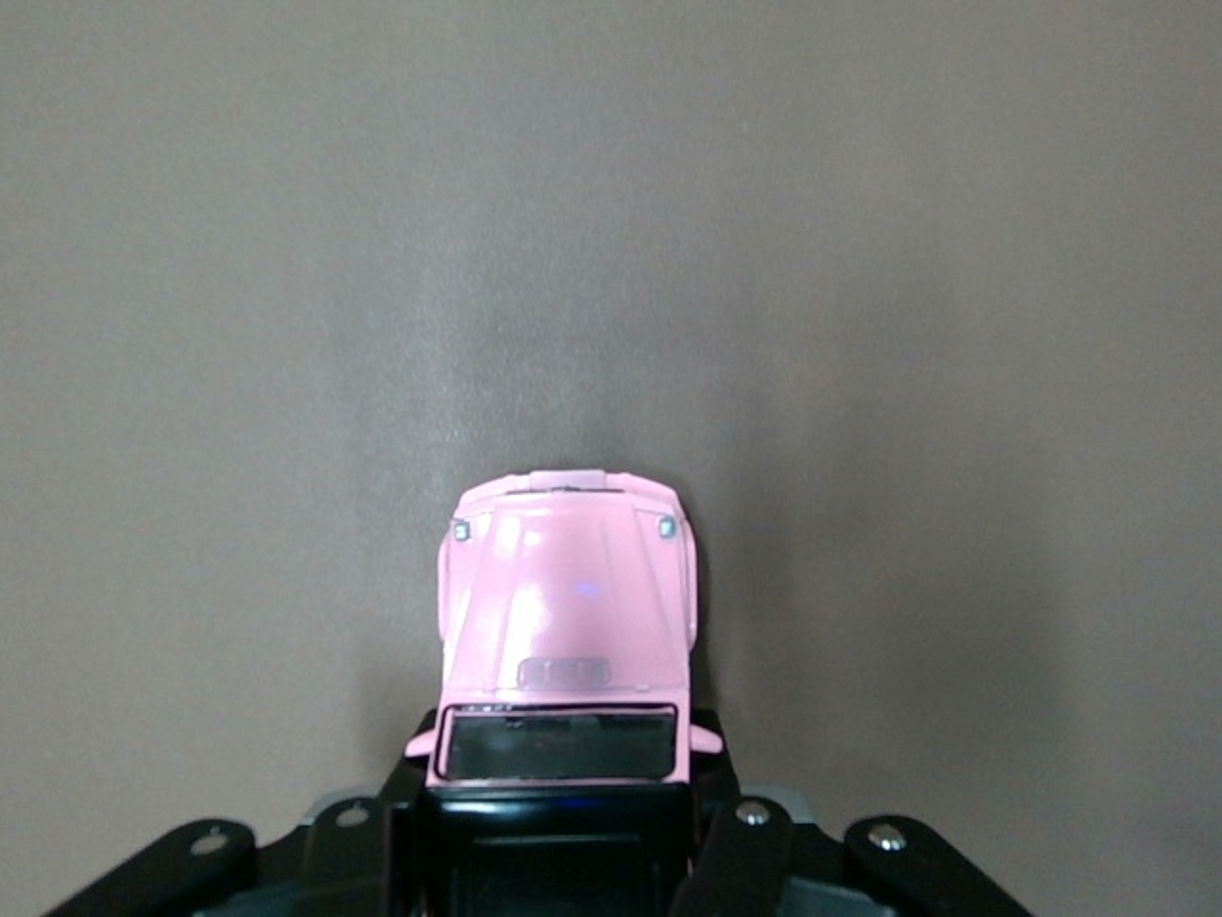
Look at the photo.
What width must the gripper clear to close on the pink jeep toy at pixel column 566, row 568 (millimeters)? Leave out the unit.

48

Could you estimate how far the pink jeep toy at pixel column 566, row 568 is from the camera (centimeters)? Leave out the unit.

13.7

